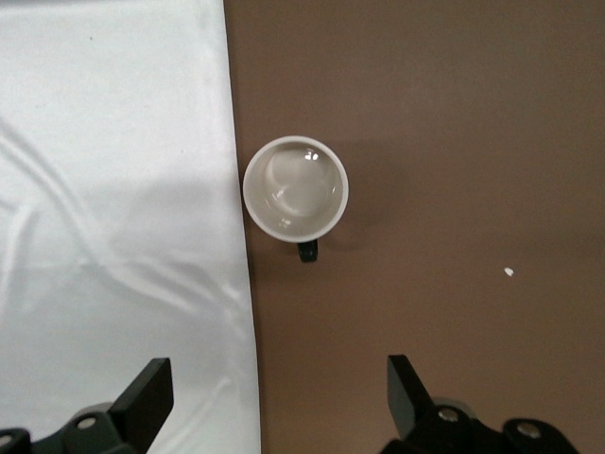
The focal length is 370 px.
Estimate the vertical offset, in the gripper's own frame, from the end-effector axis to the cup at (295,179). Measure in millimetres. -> 86 mm up
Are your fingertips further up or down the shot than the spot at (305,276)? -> down
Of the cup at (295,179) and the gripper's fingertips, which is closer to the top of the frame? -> the cup at (295,179)
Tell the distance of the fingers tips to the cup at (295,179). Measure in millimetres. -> 271 mm
